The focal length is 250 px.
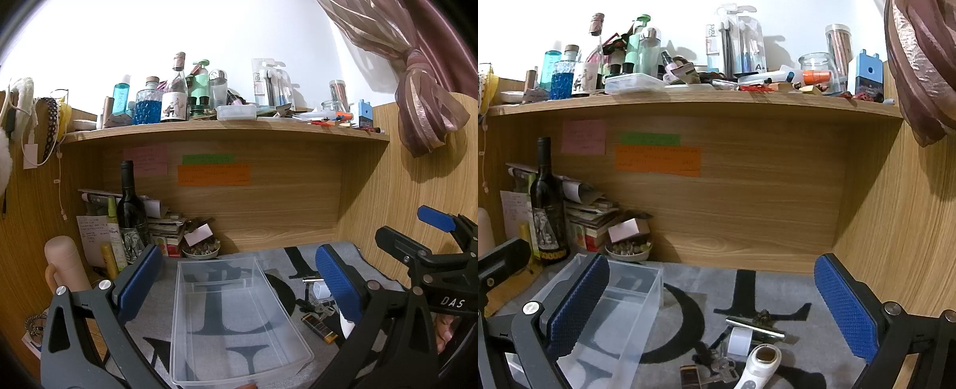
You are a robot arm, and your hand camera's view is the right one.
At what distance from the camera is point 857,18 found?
0.407 metres

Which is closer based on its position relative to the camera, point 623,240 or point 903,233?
point 903,233

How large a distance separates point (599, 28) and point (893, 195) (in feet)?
1.792

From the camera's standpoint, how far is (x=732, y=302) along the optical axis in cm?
41.9

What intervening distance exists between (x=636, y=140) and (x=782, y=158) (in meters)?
0.325

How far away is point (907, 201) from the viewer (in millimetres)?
248

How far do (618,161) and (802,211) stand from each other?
438 mm

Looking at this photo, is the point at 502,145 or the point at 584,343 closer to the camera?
the point at 584,343

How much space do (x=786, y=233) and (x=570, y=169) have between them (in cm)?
56.5

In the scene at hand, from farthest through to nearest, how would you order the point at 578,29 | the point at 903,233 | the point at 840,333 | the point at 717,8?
the point at 578,29 → the point at 717,8 → the point at 840,333 → the point at 903,233

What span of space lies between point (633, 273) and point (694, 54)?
1.533 feet

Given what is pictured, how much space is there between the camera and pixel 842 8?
0.408m

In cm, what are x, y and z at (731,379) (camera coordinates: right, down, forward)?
(2.0, 23.7, 25.0)

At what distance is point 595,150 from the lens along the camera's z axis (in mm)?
548

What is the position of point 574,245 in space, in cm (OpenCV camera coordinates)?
(-31.7, 11.6, 47.8)

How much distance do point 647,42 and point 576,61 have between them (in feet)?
0.444

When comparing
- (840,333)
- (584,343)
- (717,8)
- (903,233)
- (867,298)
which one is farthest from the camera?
(717,8)

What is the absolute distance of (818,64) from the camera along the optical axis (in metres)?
0.345

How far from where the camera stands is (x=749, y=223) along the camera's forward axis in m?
0.538

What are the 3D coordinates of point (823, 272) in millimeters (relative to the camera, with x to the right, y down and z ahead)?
(48, 35, 101)

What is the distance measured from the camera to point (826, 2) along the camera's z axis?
1.349 ft

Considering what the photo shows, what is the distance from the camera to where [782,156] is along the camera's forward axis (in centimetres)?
49.7
